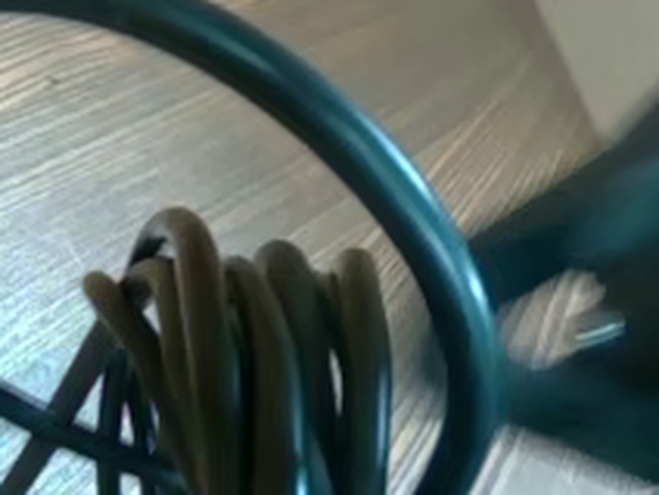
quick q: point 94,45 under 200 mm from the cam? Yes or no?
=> No.
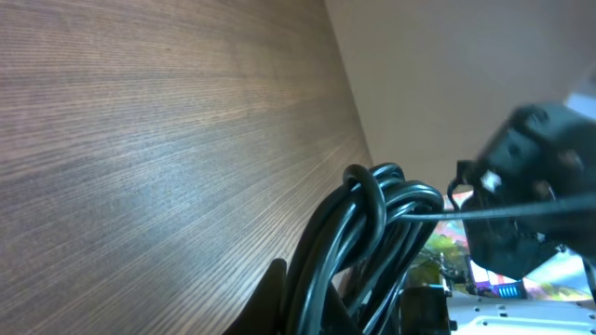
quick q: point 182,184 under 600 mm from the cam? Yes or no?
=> Yes.
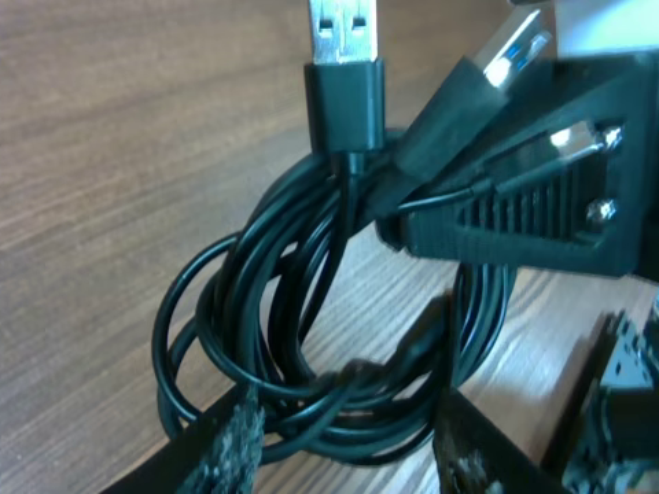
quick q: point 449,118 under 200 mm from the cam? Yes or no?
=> Yes.
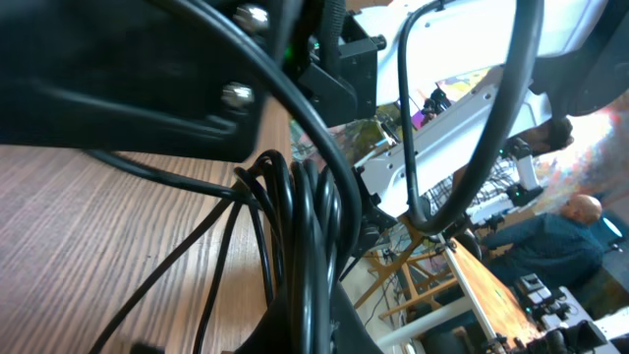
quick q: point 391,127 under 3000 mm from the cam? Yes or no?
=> Yes.
